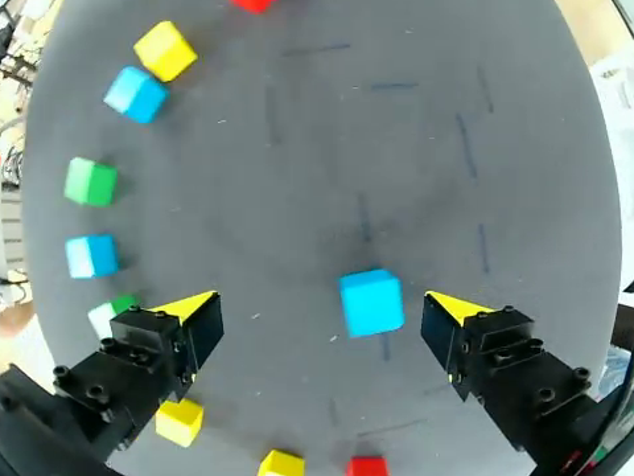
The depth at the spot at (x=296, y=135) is 0.171 m.
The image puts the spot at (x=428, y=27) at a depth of 0.158 m.
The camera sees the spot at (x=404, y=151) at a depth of 0.169 m.
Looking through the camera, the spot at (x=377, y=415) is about 0.187 m away.
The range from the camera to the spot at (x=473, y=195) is 0.170 m.
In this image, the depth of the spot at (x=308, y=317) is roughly 0.181 m.
